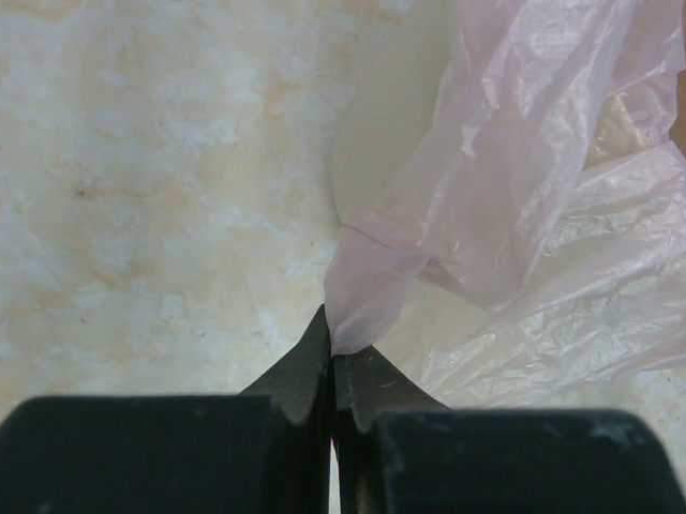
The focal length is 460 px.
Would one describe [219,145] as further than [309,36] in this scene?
No

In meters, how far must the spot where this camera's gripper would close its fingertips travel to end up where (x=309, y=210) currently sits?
0.210

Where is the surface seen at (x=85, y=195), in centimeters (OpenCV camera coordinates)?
(-16.9, -4.0, 29.9)

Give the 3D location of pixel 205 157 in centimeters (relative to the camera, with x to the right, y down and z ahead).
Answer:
(-9.9, -7.1, 33.0)

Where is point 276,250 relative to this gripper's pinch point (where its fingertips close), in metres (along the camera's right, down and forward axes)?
(-0.047, -0.024, 0.189)

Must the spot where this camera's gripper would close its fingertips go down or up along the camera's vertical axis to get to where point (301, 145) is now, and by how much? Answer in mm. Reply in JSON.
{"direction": "up", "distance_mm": 106}

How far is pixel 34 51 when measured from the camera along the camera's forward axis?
301mm

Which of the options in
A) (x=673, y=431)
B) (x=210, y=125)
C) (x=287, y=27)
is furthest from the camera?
(x=673, y=431)

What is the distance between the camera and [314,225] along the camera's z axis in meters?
0.351

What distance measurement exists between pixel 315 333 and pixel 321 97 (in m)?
0.291

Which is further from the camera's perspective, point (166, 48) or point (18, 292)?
point (166, 48)

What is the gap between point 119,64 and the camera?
319 mm

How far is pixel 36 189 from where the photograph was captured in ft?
0.953

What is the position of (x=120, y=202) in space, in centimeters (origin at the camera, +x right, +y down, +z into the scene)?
(-14.9, -3.6, 30.6)

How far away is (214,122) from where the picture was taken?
0.336 meters

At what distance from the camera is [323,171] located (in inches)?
14.15

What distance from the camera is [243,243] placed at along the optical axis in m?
0.330

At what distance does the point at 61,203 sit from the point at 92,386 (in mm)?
118

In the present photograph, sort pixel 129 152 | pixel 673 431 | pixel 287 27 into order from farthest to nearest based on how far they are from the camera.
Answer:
1. pixel 673 431
2. pixel 287 27
3. pixel 129 152

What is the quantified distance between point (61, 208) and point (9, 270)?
49mm

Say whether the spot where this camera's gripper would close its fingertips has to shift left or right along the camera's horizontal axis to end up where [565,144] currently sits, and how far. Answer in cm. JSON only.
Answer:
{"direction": "right", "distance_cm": 6.6}

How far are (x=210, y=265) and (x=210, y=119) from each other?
107mm

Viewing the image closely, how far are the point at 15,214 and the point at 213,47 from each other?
0.180 meters

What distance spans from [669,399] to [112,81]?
558 millimetres

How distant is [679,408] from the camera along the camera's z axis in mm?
450

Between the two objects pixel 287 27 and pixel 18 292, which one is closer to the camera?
pixel 18 292

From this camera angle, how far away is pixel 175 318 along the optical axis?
307 mm
